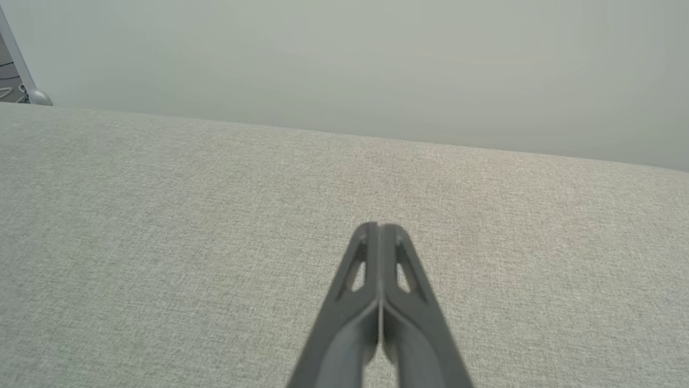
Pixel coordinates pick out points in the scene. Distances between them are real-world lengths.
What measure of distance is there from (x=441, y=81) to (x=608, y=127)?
9.52 inches

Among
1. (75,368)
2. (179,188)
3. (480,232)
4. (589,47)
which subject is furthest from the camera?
(589,47)

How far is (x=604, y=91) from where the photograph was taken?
1.815ft

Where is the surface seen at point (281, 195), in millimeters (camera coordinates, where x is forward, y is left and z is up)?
(357, 51, -2)

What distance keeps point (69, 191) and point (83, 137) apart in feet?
0.342

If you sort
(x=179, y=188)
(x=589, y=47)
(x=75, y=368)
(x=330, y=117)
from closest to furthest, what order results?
(x=75, y=368) → (x=179, y=188) → (x=589, y=47) → (x=330, y=117)

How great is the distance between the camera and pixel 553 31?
52.8 cm

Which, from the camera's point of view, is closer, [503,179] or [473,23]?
[503,179]

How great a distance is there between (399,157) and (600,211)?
18.6cm

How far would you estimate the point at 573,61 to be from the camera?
0.542 meters

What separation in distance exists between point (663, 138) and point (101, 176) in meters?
0.681

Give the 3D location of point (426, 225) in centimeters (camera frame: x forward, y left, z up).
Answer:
(33.1, -6.5, -2.5)

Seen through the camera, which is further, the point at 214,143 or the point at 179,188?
the point at 214,143

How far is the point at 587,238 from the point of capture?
1.068 ft

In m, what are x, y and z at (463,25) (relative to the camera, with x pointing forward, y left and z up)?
(0.554, -0.157, 0.220)

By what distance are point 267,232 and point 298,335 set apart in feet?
0.303

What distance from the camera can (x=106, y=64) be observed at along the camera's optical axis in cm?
75.0

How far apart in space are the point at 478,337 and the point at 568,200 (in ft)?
0.608

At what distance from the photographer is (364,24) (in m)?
0.588

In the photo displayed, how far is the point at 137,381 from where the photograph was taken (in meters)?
0.230

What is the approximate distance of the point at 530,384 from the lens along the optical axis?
0.226m

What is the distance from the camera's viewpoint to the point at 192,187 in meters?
0.365

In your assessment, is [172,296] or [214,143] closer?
[172,296]
